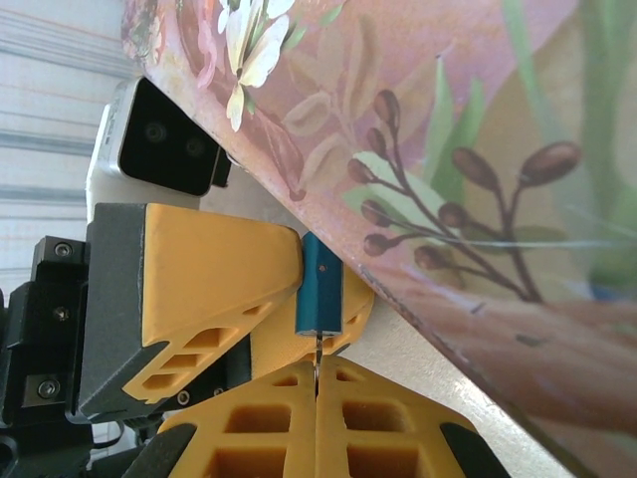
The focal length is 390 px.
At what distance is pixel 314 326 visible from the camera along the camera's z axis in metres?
0.095

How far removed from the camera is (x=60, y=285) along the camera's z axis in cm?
12.6

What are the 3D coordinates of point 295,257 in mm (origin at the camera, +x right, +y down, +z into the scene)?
(-5, 5, 96)

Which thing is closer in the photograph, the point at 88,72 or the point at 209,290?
the point at 209,290

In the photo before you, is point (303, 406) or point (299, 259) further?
point (299, 259)

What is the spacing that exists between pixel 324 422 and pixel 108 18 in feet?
2.104

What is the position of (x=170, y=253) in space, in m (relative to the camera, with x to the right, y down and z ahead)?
(-0.033, 0.004, 0.090)

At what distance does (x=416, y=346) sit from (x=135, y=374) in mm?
98

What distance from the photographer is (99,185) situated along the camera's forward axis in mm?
157

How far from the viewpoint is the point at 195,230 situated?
0.092 m

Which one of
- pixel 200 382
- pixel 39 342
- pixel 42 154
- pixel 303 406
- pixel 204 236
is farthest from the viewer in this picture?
pixel 42 154

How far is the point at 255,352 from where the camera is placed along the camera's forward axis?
0.469ft

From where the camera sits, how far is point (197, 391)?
0.146 m

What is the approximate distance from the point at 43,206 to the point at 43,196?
14mm

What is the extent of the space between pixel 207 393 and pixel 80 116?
0.540 meters

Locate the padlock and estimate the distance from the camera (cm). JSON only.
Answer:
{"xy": [322, 285], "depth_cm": 9.7}

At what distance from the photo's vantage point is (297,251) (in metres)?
0.097

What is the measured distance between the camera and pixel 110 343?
93 mm
